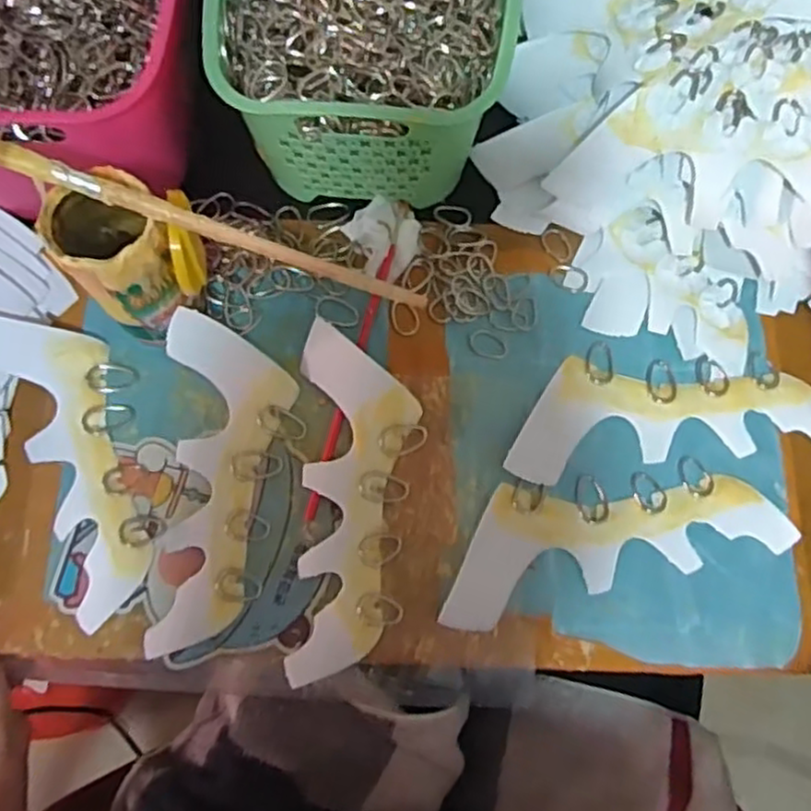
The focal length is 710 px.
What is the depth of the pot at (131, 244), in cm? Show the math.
Edges: (40, 190), (171, 318)
Actual size ≈ 11.9 cm
Size in pixels = √((171 - 40)² + (318 - 190)²) = 183 px
Depth = focal length · actual size / size in pixels = 710 · 11.9 / 183 = 46.2 cm
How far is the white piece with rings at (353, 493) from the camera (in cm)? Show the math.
Edges: (320, 317), (299, 686)
Actual size ≈ 24.7 cm
Size in pixels = √((320 - 299)² + (686 - 317)²) = 370 px
Depth = focal length · actual size / size in pixels = 710 · 24.7 / 370 = 47.4 cm
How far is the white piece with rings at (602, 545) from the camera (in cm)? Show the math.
Edges: (437, 620), (794, 524)
Actual size ≈ 24.5 cm
Size in pixels = √((794 - 437)² + (620 - 524)²) = 370 px
Depth = focal length · actual size / size in pixels = 710 · 24.5 / 370 = 47.0 cm
